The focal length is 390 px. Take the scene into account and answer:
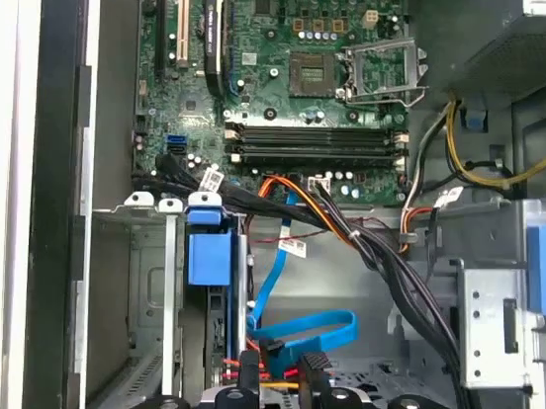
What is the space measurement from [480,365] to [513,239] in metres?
0.072

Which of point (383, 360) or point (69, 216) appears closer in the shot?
point (69, 216)

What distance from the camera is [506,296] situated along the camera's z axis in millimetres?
207

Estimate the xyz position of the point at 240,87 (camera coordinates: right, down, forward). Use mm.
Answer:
(-29, -106, 357)

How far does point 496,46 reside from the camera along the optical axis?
0.273m

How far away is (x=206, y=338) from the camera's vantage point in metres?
0.202

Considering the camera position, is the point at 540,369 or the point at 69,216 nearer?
the point at 69,216

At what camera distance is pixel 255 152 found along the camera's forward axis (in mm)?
337

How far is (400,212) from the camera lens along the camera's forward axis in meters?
0.361

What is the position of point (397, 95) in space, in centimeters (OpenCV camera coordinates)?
(11.2, -9.9, 36.3)

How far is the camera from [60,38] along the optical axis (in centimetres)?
19.1

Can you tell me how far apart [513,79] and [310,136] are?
0.171m

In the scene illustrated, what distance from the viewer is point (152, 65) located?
0.353 m

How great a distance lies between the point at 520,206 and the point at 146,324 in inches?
11.65

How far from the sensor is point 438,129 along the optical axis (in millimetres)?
363

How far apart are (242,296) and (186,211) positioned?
0.178ft

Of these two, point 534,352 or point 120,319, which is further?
point 120,319

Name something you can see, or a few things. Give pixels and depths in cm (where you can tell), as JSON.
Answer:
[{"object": "blue flat cable", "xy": [309, 327]}, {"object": "disk", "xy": [211, 262], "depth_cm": 20.1}]
